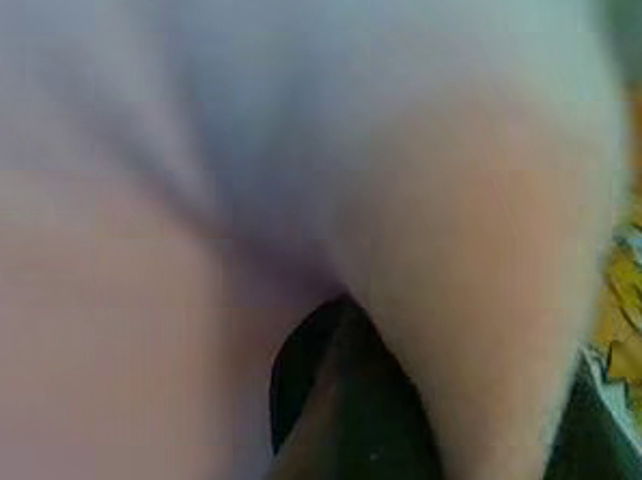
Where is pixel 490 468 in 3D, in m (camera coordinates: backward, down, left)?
(-0.062, 0.016, -0.012)

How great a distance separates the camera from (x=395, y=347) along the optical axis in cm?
6.9

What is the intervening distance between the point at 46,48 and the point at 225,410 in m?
0.046

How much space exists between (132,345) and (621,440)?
0.056 m

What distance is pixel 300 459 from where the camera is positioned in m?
0.063

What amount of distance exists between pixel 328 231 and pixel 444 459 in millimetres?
25

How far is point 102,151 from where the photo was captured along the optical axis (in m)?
0.103

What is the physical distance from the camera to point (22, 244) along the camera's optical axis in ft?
0.331

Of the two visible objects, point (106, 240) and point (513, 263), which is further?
point (106, 240)

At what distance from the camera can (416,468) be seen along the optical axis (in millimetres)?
61

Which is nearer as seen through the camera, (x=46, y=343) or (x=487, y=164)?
(x=487, y=164)

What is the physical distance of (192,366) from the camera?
99mm

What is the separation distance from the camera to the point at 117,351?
9.9 cm

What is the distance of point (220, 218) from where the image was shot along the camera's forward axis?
10.0 cm

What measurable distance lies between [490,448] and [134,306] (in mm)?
51

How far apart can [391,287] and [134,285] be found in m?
0.040

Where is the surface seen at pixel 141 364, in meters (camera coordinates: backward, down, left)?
(-0.099, 0.014, 0.020)

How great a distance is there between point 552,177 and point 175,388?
0.161ft

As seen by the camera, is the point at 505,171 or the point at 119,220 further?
the point at 119,220

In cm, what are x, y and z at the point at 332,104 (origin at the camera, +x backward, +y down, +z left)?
(-8.7, -1.3, -0.1)

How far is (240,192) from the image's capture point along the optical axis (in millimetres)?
97
